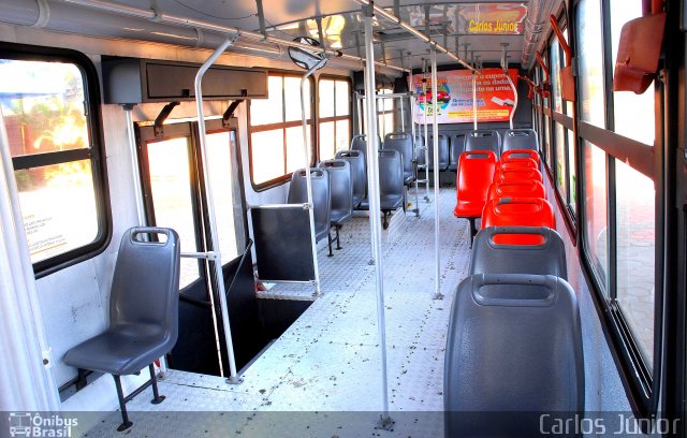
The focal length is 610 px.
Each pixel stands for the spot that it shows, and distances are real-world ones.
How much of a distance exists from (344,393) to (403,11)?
2.87 metres

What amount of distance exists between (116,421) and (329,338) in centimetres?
159

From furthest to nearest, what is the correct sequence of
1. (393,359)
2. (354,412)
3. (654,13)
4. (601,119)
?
(393,359), (354,412), (601,119), (654,13)

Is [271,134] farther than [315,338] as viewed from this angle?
Yes

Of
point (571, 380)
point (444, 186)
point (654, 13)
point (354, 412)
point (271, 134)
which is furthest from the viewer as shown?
point (444, 186)

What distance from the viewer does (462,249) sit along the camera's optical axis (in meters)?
6.86

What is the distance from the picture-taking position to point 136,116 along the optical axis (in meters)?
4.27

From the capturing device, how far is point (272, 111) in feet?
22.9

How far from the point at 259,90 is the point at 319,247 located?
2.39m

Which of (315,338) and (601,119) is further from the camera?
(315,338)

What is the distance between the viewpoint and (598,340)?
245 centimetres

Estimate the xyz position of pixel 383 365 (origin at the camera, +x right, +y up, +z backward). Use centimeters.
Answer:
(22, -80, -334)

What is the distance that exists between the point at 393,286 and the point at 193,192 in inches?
78.4

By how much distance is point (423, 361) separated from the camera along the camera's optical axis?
4.09 meters

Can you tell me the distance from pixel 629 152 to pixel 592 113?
1502 millimetres

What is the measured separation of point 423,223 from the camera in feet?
27.3

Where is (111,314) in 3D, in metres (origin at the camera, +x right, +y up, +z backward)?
(-1.49, -0.61, -3.90)

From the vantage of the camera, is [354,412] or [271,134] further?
[271,134]

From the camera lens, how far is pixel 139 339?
367 cm

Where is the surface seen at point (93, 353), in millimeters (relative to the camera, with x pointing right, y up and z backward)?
(-1439, -777, -3516)

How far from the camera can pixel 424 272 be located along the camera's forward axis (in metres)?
6.05

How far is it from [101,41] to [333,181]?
12.9 ft

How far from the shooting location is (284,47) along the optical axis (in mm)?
5879
